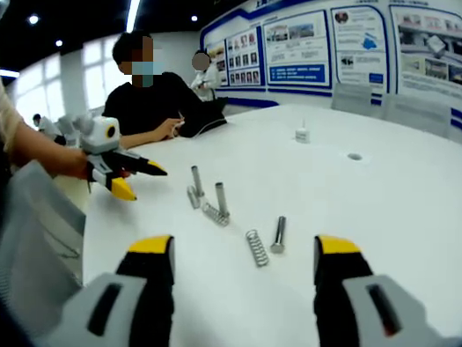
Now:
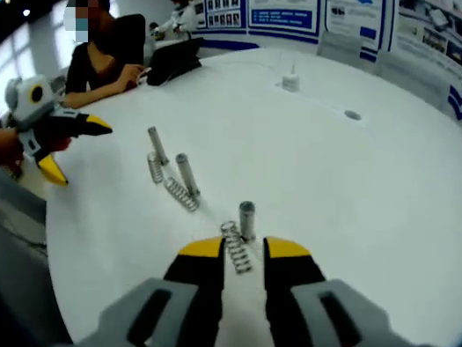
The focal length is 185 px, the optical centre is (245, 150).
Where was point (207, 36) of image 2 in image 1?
[230, 94]
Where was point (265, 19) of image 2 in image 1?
[282, 76]
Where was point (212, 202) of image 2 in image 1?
[239, 221]
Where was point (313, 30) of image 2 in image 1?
[327, 83]
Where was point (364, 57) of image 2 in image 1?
[375, 103]
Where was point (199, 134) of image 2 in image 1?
[228, 176]
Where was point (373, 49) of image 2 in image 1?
[382, 94]
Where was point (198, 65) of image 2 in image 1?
[224, 122]
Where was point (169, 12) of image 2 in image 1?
[193, 68]
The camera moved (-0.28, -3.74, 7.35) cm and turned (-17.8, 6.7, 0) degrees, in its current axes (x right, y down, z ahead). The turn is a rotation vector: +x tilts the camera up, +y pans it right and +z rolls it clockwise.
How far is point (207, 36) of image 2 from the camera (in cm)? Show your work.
Same point in image 1: (230, 94)
Lens distortion: too large to triangulate
Depth ≈ 319.0 cm
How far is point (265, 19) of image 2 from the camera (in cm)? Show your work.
Same point in image 1: (282, 76)
Lens distortion: too large to triangulate
Depth ≈ 210.9 cm
